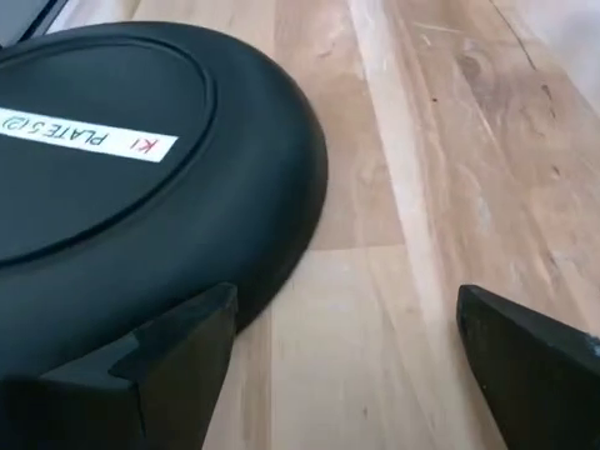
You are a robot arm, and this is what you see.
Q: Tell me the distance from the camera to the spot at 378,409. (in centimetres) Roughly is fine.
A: Roughly 10 cm.
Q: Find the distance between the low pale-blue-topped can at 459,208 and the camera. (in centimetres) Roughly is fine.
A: No low pale-blue-topped can visible.
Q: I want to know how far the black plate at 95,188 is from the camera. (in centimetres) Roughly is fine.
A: Roughly 12 cm.
